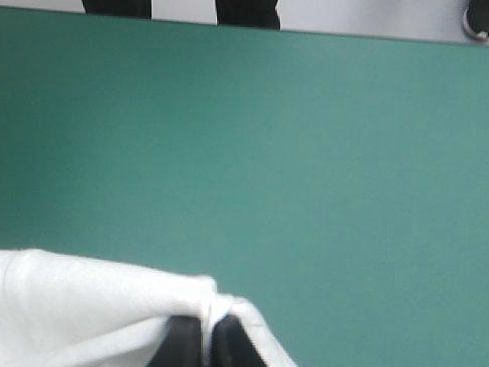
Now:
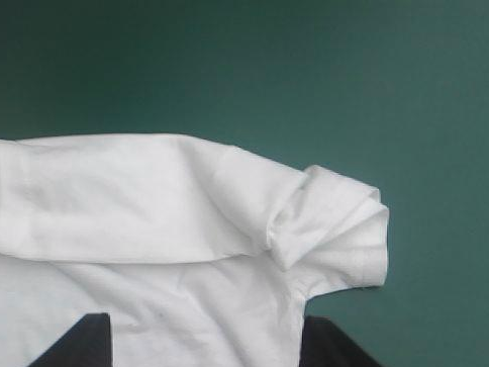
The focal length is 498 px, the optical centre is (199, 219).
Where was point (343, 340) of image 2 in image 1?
on the gripper
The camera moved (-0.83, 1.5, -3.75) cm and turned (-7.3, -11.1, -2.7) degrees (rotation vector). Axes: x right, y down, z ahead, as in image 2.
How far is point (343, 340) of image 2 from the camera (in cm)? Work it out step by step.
Same point in image 1: it moves with the camera, so can't triangulate
Estimated depth ~ 10.5 cm
